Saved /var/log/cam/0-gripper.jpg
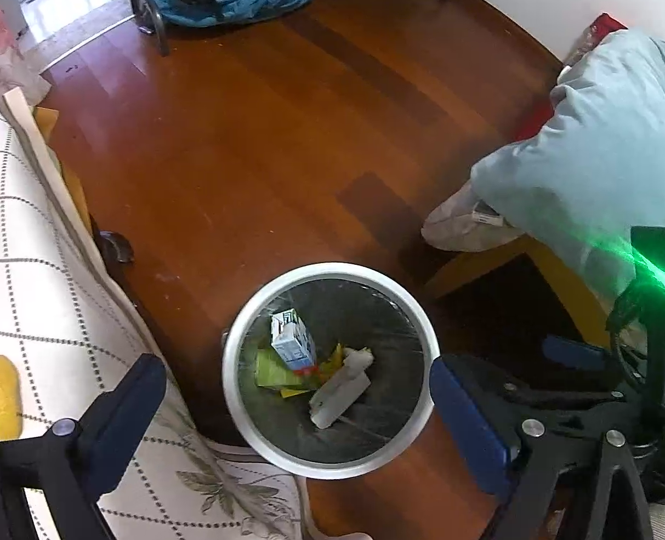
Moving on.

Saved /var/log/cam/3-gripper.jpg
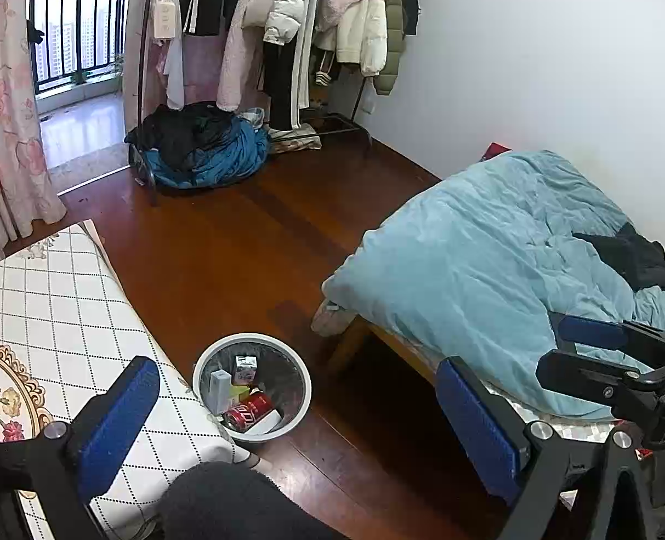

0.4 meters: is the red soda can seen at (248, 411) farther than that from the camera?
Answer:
yes
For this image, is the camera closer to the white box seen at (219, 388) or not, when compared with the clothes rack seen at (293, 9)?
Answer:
yes
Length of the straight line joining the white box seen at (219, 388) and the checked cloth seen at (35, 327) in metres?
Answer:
0.420
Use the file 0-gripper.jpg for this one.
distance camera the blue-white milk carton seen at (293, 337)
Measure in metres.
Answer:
0.403
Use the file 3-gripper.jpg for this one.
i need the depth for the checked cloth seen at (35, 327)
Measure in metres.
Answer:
0.403
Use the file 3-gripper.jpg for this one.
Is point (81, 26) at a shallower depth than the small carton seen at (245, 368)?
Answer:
no
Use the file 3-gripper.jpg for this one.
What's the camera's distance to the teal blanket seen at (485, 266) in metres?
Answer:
0.670
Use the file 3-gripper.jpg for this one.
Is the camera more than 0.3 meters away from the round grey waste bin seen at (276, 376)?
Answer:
yes
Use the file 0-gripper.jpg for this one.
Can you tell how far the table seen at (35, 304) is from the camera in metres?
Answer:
0.163
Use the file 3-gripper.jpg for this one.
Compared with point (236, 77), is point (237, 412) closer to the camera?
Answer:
yes
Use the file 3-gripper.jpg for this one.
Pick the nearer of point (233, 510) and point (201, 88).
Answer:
point (233, 510)
